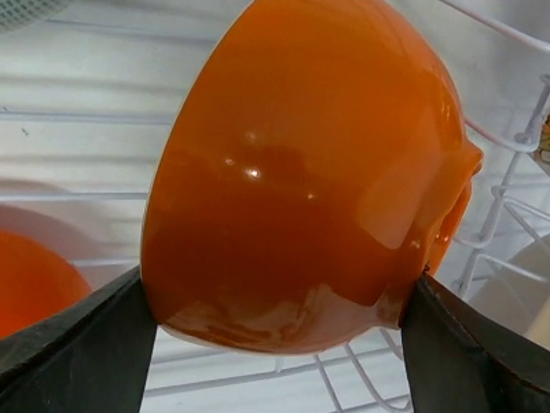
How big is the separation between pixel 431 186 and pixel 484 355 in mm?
47

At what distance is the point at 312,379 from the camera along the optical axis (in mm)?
335

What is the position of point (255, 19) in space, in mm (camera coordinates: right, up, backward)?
(-4, 40, -116)

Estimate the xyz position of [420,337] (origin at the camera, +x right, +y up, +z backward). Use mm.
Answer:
(34, -31, -126)

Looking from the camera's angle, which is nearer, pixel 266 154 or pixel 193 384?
pixel 266 154

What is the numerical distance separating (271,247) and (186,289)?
0.072ft

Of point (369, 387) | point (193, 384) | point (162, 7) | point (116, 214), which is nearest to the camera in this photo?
point (162, 7)

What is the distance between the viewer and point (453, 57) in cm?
24.8

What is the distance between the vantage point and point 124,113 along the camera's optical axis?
0.20 meters

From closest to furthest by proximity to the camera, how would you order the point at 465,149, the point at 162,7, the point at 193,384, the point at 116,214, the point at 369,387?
the point at 465,149 < the point at 162,7 < the point at 116,214 < the point at 193,384 < the point at 369,387

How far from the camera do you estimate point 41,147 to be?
200 millimetres

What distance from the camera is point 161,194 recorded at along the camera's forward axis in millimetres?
113

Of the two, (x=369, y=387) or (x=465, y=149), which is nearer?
(x=465, y=149)

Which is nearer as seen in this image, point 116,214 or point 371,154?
point 371,154

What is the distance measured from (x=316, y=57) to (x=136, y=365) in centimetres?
8.4

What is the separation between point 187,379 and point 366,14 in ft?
0.74

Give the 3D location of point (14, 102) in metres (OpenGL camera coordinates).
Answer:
(-0.090, 0.036, -0.189)

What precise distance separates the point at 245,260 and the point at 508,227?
0.26 meters

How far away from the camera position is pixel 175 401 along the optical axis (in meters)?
0.30

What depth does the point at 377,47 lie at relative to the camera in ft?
0.40

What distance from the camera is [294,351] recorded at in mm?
137

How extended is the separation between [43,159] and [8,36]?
4.5cm

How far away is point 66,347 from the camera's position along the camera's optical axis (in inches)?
3.67
